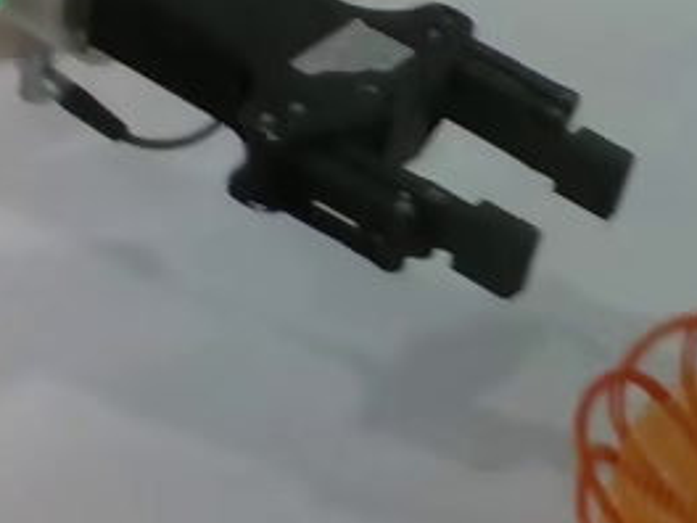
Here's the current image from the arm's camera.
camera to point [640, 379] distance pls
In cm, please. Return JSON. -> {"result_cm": 40.4}
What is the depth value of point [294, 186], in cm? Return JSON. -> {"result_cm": 37.8}
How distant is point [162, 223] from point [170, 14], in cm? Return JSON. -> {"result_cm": 21.5}
